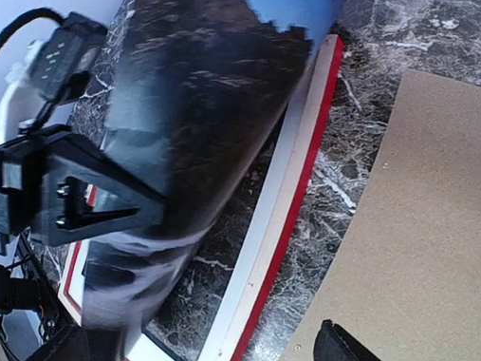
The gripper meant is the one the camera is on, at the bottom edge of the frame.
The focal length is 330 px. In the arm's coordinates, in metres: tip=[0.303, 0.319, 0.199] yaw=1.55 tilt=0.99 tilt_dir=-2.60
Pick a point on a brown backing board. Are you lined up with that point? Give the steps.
Brown backing board: at (418, 281)
Where the gripper would land if lowered straight down: (347, 304)
Error right in the picture ≈ 0.059 m
Error up in the picture ≈ 0.011 m
Picture right, in the arm's axes = (cos(yaw), sin(yaw)) = (cos(1.55), sin(1.55)) = (0.021, 1.000)
Picture up, in the arm's axes = (-sin(yaw), cos(yaw)) = (-1.000, 0.021)
Move = error right · picture right + error up · picture up = 0.059 · (0.021, 1.000) + 0.011 · (-1.000, 0.021) = (-0.010, 0.059) m
New position = tip + move = (0.303, 0.319) + (-0.010, 0.059) = (0.293, 0.378) m
Length of the move = √((-0.010)² + 0.059²) = 0.060 m
Lined up (within 0.02 m)? 0.060 ≥ 0.02, so no
